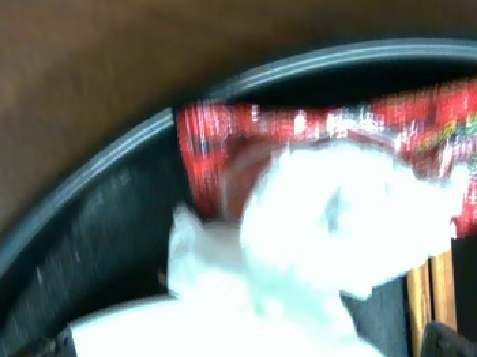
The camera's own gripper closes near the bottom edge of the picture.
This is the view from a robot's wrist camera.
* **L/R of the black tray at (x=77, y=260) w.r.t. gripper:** Left.
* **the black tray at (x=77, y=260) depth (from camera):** 15.3 centimetres.
